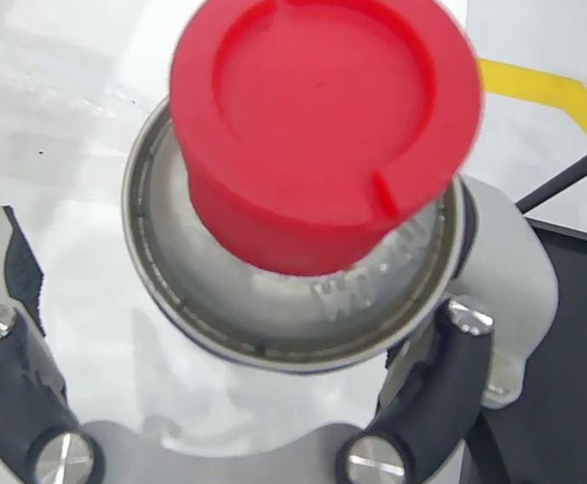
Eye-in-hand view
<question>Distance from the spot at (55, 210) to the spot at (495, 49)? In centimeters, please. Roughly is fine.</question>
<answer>114 centimeters.</answer>
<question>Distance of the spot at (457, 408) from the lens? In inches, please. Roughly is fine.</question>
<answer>3 inches.</answer>
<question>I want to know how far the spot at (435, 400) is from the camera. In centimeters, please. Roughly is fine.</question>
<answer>7 centimeters.</answer>
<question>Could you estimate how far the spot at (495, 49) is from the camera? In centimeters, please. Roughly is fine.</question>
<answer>104 centimeters.</answer>
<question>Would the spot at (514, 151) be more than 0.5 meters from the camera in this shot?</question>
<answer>Yes.</answer>
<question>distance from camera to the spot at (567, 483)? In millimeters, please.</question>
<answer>732 millimeters.</answer>
